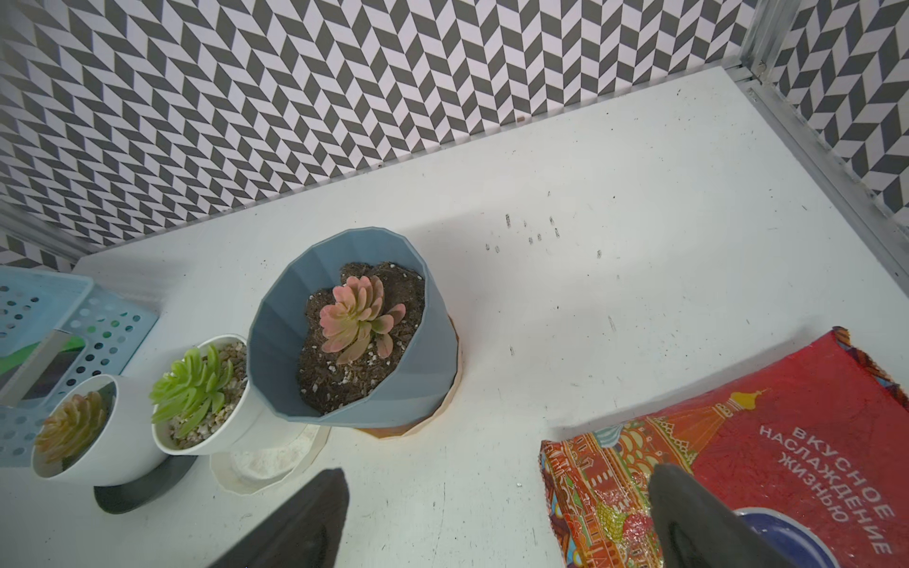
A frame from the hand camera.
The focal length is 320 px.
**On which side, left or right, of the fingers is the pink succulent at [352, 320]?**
left

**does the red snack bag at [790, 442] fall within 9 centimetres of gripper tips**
no

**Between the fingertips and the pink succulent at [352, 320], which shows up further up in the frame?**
the pink succulent at [352, 320]

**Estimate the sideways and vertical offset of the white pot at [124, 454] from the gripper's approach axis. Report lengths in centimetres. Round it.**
left by 34, down by 18

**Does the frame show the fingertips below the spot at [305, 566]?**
no

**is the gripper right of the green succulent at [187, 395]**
yes

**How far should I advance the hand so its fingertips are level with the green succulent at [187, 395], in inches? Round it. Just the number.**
5

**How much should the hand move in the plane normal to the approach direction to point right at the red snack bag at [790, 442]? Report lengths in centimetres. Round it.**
right by 19, down by 7

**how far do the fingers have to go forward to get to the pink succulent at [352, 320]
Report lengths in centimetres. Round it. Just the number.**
13

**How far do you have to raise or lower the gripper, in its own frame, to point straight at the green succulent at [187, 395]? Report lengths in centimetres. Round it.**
down by 8

